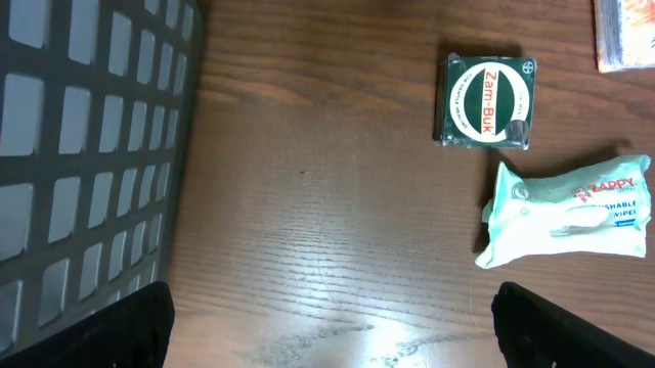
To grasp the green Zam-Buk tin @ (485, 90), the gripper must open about 6 cm.
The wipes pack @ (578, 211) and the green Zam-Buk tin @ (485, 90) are 10 cm apart.
